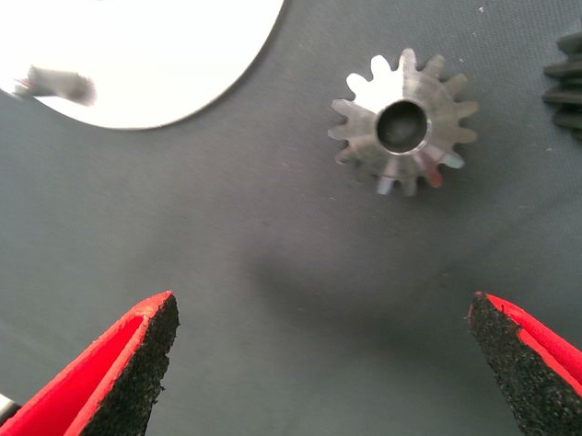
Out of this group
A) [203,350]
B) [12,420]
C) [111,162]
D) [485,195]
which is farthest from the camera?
[203,350]

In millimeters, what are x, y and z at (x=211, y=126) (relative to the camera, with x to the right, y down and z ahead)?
(-31, -35, 138)

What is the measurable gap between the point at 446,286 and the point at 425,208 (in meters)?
0.034

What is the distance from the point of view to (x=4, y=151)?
0.519 feet

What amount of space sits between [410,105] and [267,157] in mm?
55

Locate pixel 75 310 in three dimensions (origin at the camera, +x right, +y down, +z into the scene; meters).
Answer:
(-0.111, 0.048, 0.181)

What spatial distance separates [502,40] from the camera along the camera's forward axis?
0.366 ft

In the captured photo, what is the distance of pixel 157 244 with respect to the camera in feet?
0.525

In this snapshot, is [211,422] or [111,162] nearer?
[111,162]

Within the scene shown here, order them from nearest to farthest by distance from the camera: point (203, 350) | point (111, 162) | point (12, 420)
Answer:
1. point (12, 420)
2. point (111, 162)
3. point (203, 350)

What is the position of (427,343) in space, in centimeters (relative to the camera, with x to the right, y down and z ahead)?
(5.9, 5.4, 15.1)

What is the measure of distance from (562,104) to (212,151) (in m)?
0.122

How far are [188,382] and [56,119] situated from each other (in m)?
0.140

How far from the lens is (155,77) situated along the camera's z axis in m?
0.130

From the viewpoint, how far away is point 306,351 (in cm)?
16.5

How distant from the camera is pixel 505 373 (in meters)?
0.083

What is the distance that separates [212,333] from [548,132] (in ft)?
0.523

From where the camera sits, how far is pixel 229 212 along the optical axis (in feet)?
0.487

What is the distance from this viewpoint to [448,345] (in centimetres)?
14.9

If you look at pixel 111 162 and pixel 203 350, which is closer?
pixel 111 162

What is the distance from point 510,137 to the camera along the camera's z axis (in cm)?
11.9

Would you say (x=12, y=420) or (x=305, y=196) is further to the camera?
(x=305, y=196)

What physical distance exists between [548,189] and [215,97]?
123mm
